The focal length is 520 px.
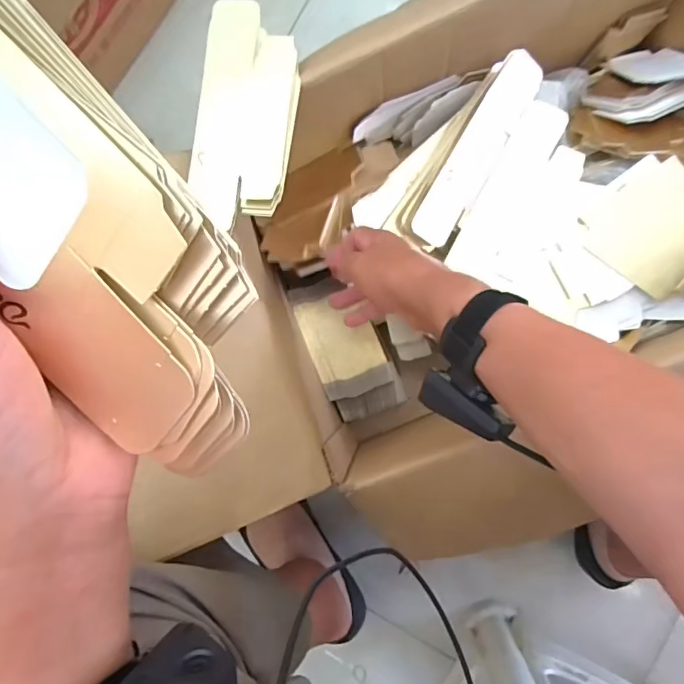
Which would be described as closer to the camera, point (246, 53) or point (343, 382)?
point (246, 53)

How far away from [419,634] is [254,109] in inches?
24.73

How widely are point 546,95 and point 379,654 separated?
0.704m

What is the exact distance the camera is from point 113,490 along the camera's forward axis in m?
0.180

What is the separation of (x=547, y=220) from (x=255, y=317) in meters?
0.303

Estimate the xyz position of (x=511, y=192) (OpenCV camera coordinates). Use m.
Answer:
(0.170, -0.150, 0.521)

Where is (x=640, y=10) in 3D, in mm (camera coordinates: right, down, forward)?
(317, -351, 552)

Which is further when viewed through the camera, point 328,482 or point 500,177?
point 500,177

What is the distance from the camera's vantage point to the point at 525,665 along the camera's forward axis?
0.548 metres

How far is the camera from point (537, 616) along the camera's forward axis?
0.675m

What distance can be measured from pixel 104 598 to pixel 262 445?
230 mm

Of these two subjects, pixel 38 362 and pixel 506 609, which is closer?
pixel 38 362

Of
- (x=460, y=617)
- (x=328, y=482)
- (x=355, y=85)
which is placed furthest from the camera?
(x=460, y=617)

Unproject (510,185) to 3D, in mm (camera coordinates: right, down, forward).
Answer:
(169, -157, 521)

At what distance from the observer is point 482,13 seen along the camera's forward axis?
462mm

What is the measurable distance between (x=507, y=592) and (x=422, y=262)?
20.22 inches

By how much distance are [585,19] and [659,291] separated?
0.296m

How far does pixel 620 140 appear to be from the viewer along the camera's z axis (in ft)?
1.683

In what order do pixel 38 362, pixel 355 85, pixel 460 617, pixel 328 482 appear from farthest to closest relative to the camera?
pixel 460 617 → pixel 355 85 → pixel 328 482 → pixel 38 362

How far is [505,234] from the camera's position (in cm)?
52.5

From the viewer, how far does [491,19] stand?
47.3 cm

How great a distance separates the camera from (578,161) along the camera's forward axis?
0.510 m

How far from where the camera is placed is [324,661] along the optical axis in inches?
26.79
